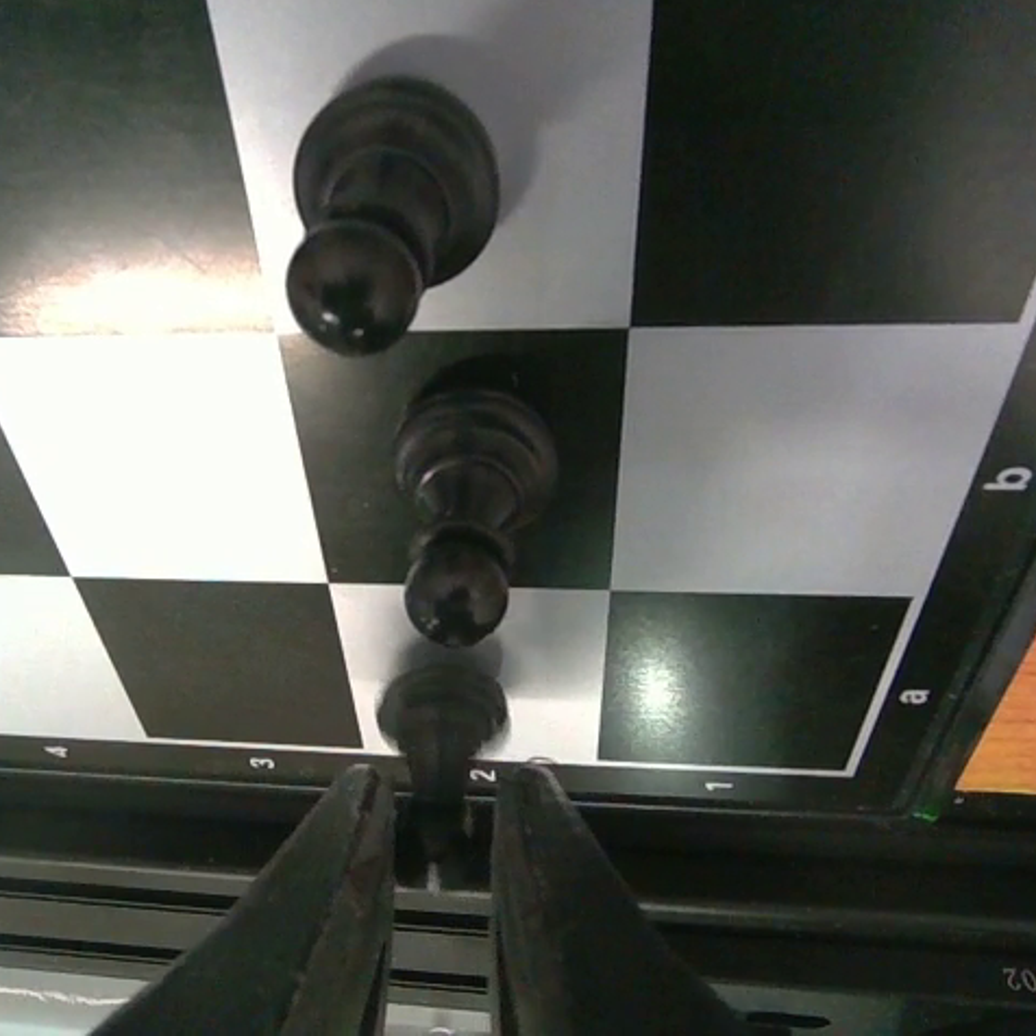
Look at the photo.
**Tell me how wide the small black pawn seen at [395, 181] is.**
0.015 m

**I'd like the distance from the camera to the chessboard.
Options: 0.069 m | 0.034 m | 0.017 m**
0.069 m

